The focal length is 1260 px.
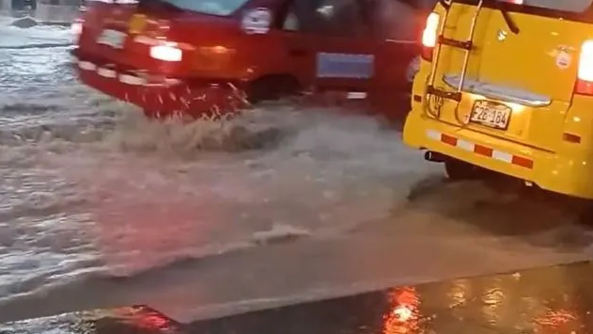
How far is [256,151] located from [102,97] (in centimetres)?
176

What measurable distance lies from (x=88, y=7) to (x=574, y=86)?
4.57 m

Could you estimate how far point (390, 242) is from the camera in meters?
7.54

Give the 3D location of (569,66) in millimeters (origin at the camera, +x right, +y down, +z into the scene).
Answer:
(1617, -594, 7380)

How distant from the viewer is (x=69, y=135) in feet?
32.2

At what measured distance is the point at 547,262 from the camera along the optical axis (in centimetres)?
743

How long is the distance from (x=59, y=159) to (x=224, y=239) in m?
2.20

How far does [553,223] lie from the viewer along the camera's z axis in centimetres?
839

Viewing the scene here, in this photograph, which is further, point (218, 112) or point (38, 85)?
point (38, 85)

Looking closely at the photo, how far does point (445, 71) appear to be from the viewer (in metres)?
8.13

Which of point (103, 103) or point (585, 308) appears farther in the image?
point (103, 103)

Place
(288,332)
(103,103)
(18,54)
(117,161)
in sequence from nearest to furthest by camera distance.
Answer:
1. (288,332)
2. (117,161)
3. (103,103)
4. (18,54)

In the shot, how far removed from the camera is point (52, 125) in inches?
400

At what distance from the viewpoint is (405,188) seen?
8.99 metres

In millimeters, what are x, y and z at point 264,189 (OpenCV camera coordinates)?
(-218, 154, 8651)

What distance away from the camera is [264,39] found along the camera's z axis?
9.90 m

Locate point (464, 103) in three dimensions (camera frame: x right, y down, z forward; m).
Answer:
(1.07, -0.41, 7.97)

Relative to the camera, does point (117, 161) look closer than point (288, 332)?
No

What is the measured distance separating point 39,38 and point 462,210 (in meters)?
8.97

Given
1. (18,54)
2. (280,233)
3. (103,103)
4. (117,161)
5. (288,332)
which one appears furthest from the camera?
(18,54)

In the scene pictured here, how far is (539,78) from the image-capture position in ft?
24.8

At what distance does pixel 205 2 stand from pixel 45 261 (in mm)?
3897

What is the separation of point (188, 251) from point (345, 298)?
3.55 feet
